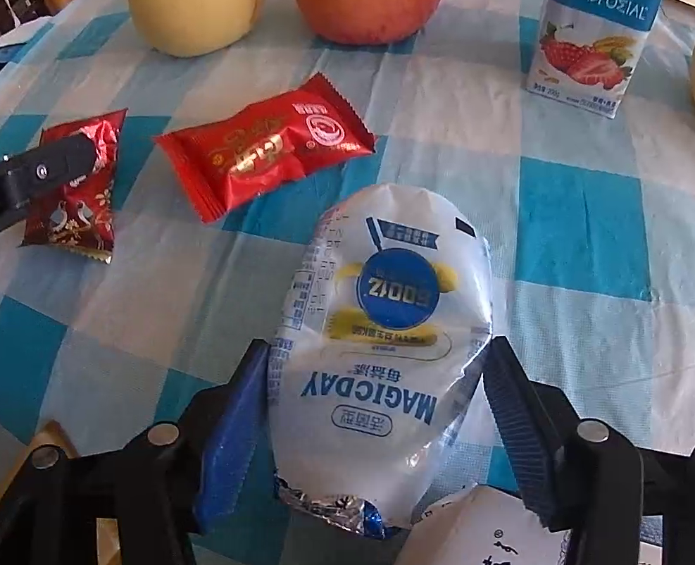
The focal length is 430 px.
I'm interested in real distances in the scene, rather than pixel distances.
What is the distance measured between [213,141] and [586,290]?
0.471ft

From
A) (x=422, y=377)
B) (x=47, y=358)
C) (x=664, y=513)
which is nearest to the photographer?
(x=664, y=513)

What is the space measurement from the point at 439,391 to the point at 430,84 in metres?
0.143

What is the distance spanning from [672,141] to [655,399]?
0.409 feet

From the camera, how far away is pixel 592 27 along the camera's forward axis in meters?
0.130

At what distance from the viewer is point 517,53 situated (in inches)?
7.38

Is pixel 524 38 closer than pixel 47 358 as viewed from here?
No

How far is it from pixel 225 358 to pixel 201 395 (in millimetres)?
49

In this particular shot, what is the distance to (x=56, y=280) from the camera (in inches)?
6.46

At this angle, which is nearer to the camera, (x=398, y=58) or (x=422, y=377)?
(x=422, y=377)

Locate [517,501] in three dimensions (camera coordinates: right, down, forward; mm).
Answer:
(38, 52, 86)

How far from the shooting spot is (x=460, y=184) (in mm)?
159

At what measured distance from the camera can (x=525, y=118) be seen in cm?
17.0

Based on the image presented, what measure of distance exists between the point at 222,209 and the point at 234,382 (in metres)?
0.065

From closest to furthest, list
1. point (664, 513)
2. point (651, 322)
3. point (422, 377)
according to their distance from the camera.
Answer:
point (664, 513)
point (422, 377)
point (651, 322)

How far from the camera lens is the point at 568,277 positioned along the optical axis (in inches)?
5.47

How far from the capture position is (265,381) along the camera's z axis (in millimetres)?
110

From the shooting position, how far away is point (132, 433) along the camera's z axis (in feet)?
0.442

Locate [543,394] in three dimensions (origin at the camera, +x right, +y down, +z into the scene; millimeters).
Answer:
(43, 26, 87)

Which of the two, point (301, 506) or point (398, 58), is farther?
point (398, 58)

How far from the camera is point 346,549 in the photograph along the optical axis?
4.48 inches

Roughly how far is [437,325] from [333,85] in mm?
133

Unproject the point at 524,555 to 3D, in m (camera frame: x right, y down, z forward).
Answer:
(0.039, 0.065, 0.080)
